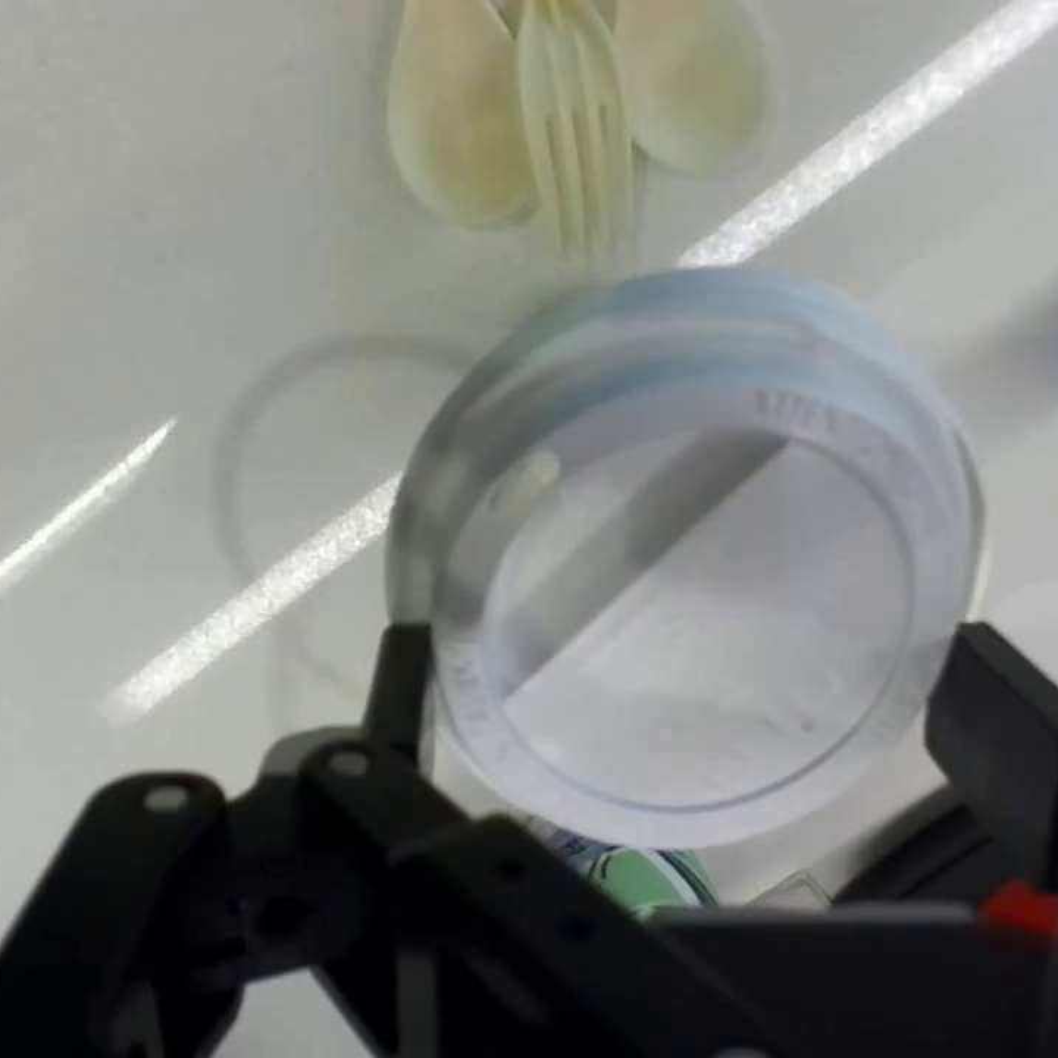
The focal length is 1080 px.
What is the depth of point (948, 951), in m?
0.092
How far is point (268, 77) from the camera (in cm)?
25.0
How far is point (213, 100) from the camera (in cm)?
25.1
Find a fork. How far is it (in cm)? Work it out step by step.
Position in the image: (578, 130)
Edges: (526, 137), (628, 125)
Size in the image = sqrt((628 - 526)^2 + (137 - 125)^2) = 103 px
Actual size ≈ 2.4 cm
Depth = focal length * actual size / size in the image = 1080 * 2.4 / 103 = 25.2 cm
